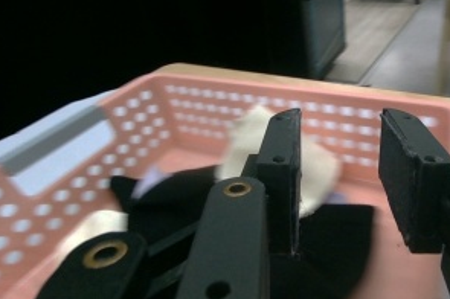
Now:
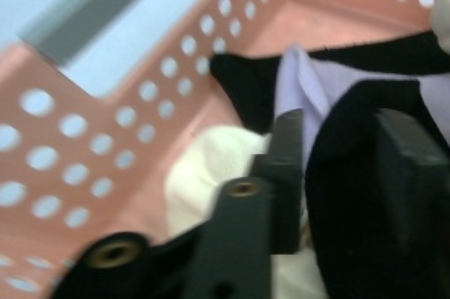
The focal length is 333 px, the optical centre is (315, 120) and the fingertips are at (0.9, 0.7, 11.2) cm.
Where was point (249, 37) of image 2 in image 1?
[141, 167]
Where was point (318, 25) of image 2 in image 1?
[188, 160]
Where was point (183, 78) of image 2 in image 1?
[87, 190]
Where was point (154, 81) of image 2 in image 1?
[67, 189]
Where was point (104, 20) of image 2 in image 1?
[42, 154]
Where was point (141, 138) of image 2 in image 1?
[49, 225]
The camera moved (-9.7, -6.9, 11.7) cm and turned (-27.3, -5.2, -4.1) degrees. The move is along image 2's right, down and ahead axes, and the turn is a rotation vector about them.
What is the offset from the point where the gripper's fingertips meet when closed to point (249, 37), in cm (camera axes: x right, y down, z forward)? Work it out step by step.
In image 1: (141, 167)
Lens distortion: small
Corrected for the turn = (141, 167) rotated by (27.3, 5.2, 4.1) degrees = (173, -7)
Disparity in x = 173 - 249 = -76 px
Pixels from centre = 173 - 315 = -142 px
Depth = (focal length · move right - pixels from centre · move ahead) / disparity = (333 · (-9.7) - (-142) · 11.7) / (-76) = (-3230.1 - (-1661.4)) / (-76) = -1568.7 / (-76) = 20.6 cm
Right of the camera = (x - centre x) · depth / focal length = (249 - 315) · 20.6 / 333 = -4.1 cm
Down from the camera = (y - centre y) · depth / focal length = (37 - 120) · 20.6 / 333 = -5.1 cm
From the fingertips = (right, down, depth) - fingertips = (-4.1, -5.1, 20.6) - (0.9, 0.7, 11.2) = (-5.0, -5.8, 9.4) cm
Between the fingers? no
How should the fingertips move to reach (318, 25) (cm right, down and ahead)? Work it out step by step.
In image 1: (188, 160)
Lens distortion: small
Corrected for the turn = (188, 160) rotated by (27.3, 5.2, 4.1) degrees = (218, -12)
Disparity in x = 218 - 318 = -100 px
Pixels from centre = 218 - 315 = -97 px
Depth = (focal length · move right - pixels from centre · move ahead) / disparity = (333 · (-9.7) - (-97) · 11.7) / (-100) = (-3230.1 - (-1134.9)) / (-100) = -2095.2 / (-100) = 21.0 cm
Right of the camera = (x - centre x) · depth / focal length = (318 - 315) · 21.0 / 333 = 0.2 cm
Down from the camera = (y - centre y) · depth / focal length = (25 - 120) · 21.0 / 333 = -6.0 cm
From the fingertips = (right, down, depth) - fingertips = (0.2, -6.0, 21.0) - (0.9, 0.7, 11.2) = (-0.7, -6.7, 9.8) cm
Between the fingers? no
